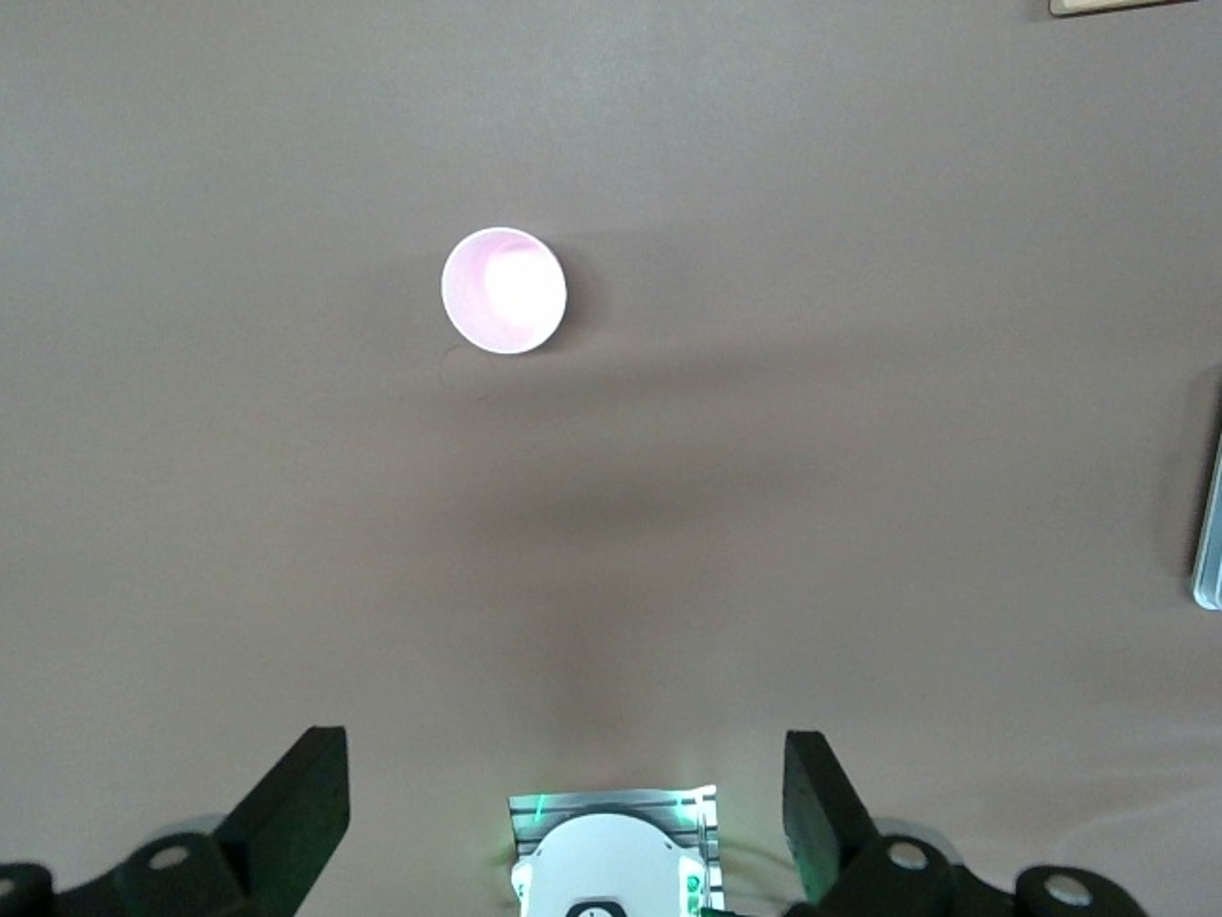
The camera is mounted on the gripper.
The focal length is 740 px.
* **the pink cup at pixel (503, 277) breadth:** 3.3 inches
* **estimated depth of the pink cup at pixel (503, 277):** 20.1 inches
